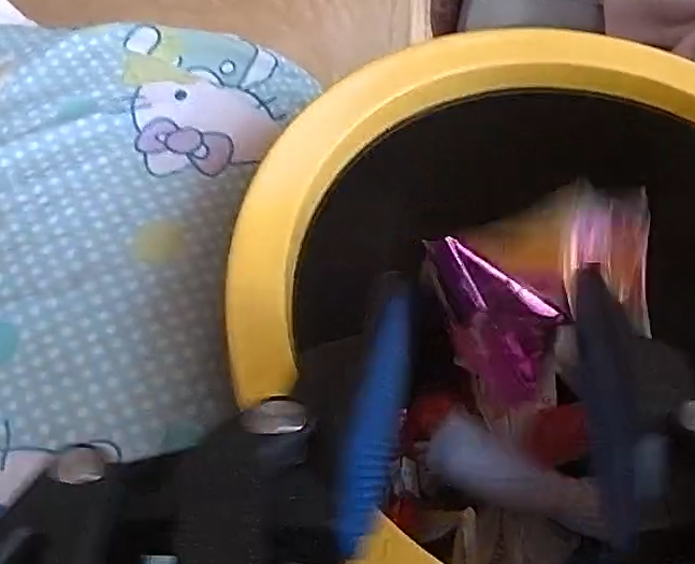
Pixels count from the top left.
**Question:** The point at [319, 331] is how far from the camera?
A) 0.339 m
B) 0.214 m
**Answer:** B)

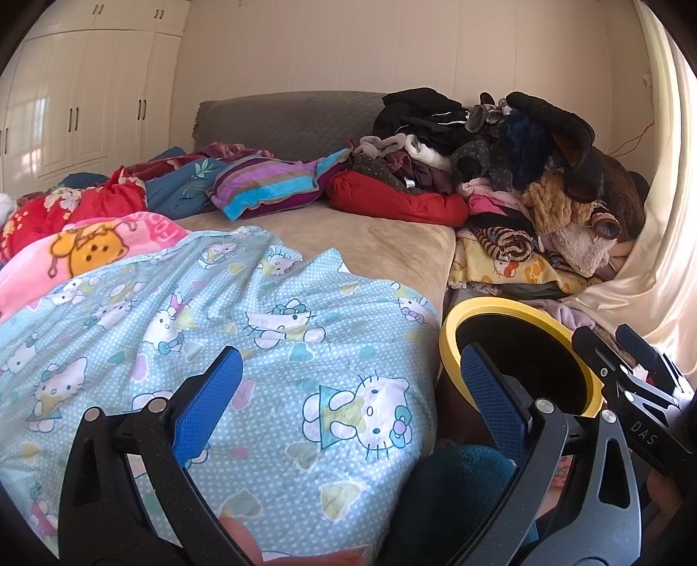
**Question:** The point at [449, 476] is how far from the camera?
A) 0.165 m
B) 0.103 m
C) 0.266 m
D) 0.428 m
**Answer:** A)

